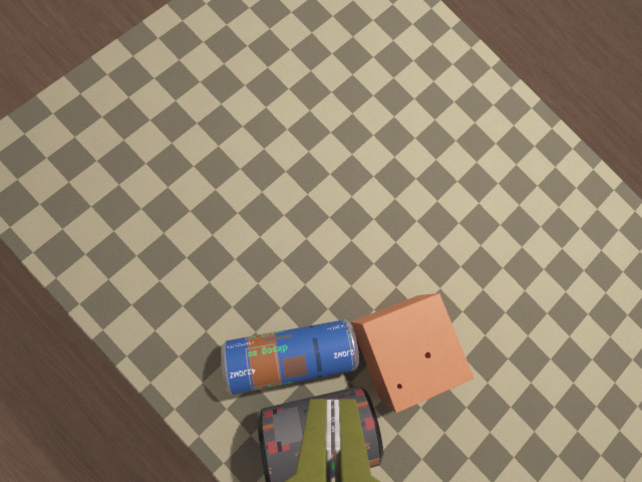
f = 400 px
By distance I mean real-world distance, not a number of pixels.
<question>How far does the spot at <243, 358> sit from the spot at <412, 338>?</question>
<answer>16.6 cm</answer>
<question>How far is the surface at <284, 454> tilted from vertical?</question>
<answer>84 degrees</answer>
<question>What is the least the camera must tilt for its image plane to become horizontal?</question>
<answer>12 degrees</answer>
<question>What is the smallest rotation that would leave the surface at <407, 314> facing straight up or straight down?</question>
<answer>0 degrees</answer>
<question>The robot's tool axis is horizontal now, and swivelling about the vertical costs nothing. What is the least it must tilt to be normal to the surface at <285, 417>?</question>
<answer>34 degrees</answer>
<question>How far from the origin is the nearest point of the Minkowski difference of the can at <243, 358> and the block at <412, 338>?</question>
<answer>0.6 cm</answer>
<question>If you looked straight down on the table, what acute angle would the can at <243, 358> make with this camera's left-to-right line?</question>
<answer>10 degrees</answer>
